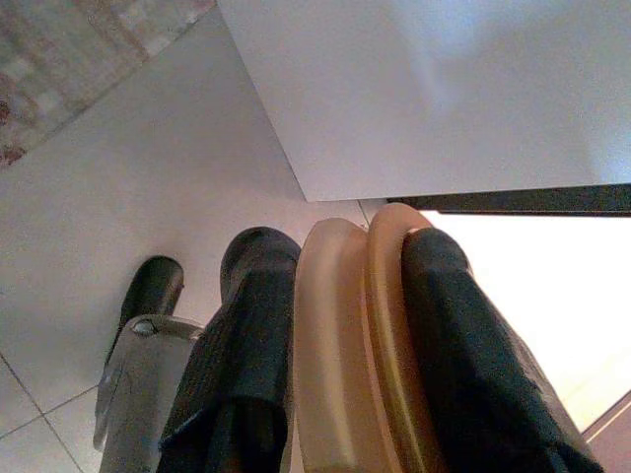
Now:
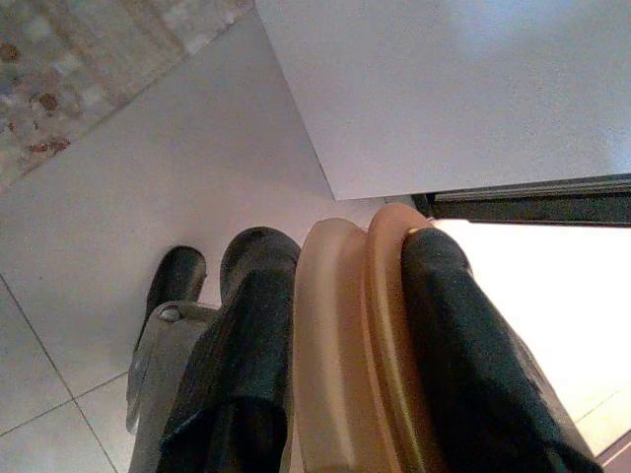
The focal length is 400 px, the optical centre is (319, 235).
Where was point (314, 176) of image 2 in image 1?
[285, 179]
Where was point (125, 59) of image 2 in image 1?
[82, 63]
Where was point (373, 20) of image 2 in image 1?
[330, 26]
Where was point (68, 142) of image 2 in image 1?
[23, 151]
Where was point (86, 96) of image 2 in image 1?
[40, 102]
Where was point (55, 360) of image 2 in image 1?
[22, 377]
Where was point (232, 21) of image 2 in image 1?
[193, 20]
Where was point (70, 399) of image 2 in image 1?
[39, 415]
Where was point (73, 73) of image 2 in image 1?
[25, 78]
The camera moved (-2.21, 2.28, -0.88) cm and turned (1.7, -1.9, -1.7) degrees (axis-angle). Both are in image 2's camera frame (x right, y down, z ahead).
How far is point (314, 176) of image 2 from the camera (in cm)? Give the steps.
Match in image 1: (285, 179)
Lens distortion: small
With the camera's turn undone = (285, 179) rotated by (-1.7, 1.9, 1.7) degrees = (300, 190)
Disparity in x = 300 - 314 = -14 px
Pixels from centre = 300 - 319 = -19 px
Depth = (focal length * move right - pixels from centre * move ahead) / disparity = (400 * (-2.21) - (-19) * (-0.88)) / (-14) = (-884 - 16.72) / (-14) = -900.72 / (-14) = 64.3 cm
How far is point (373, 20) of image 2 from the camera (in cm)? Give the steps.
Match in image 1: (330, 26)
Lens distortion: small
With the camera's turn undone = (330, 26) rotated by (-1.7, 1.9, 1.7) degrees = (349, 41)
Disparity in x = 349 - 373 = -24 px
Pixels from centre = 349 - 319 = 30 px
Depth = (focal length * move right - pixels from centre * move ahead) / disparity = (400 * (-2.21) - 30 * (-0.88)) / (-24) = (-884 - (-26.4)) / (-24) = -857.6 / (-24) = 35.7 cm
